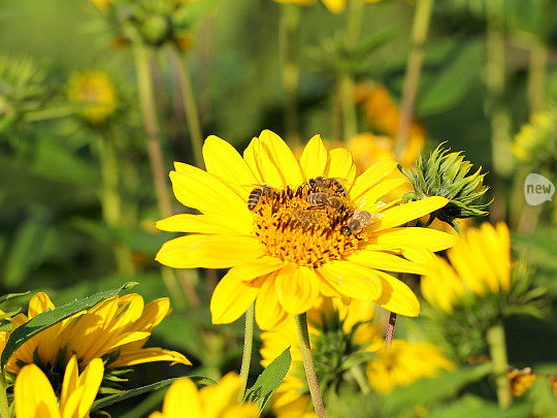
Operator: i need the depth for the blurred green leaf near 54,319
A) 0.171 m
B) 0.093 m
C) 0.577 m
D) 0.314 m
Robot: D
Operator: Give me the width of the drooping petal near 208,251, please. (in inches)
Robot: 0.4 in.
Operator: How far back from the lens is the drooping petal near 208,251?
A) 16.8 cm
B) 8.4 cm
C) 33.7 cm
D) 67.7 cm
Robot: C
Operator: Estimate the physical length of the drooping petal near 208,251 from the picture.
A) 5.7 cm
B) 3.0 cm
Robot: B
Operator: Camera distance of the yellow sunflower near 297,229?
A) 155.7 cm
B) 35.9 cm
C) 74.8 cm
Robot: B
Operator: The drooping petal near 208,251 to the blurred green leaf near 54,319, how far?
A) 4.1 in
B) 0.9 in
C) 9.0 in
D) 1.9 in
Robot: D
